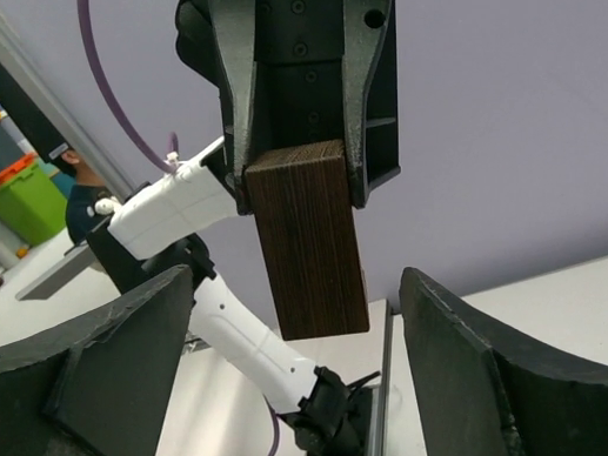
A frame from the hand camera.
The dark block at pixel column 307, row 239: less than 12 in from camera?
yep
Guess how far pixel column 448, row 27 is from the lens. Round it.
approximately 60 cm
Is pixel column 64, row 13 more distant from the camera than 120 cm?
nope
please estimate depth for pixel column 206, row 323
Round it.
approximately 52 cm
